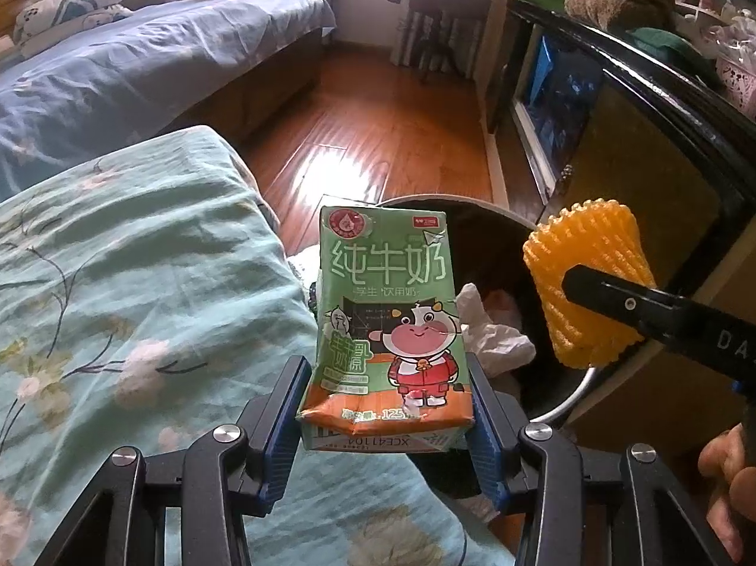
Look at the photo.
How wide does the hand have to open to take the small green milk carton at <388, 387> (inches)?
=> Approximately 1.6 in
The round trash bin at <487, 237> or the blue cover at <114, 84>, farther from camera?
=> The blue cover
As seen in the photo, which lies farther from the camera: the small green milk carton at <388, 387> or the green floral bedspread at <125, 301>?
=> The green floral bedspread
